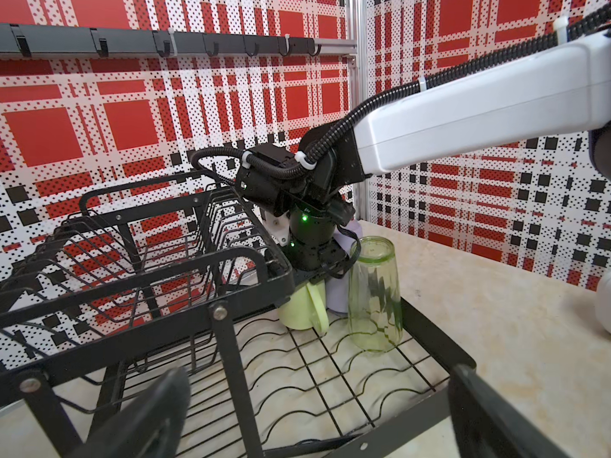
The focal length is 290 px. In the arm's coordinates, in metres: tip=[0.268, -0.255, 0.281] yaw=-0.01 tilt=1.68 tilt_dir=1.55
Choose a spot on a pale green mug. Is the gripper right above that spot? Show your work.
Pale green mug: pixel (300, 313)
Where the gripper would land: below the image
Error right in the image ≈ -0.043 m
Error up in the image ≈ 0.291 m
Image right, in the arm's axes = (cos(yaw), sin(yaw)) = (cos(-0.01), sin(-0.01)) = (1.000, -0.010)
Image up, in the arm's axes = (-sin(yaw), cos(yaw)) = (0.010, 1.000)
Move = error right * image right + error up * image up = -0.043 * (1.000, -0.010) + 0.291 * (0.010, 1.000) = (-0.040, 0.291) m
Goal = tip + move = (0.268, -0.255) + (-0.040, 0.291) = (0.228, 0.036) m
Length of the move = sqrt((-0.040)^2 + 0.291^2) = 0.294 m
Lined up (within 0.02 m)? 0.294 >= 0.02, so no
